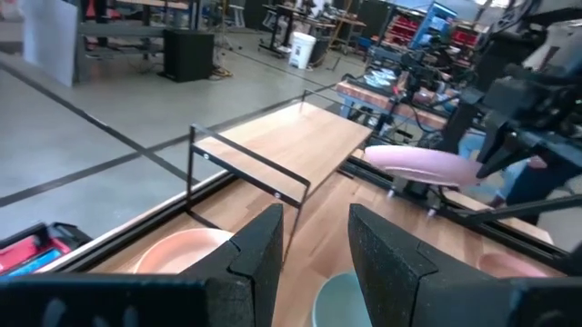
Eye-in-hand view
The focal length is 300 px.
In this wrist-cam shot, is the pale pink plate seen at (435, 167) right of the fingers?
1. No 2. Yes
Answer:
2.
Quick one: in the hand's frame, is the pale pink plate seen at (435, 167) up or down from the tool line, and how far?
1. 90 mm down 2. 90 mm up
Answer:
1.
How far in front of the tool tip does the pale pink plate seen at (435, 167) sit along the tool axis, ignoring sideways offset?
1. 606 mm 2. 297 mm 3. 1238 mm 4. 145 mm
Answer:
2.
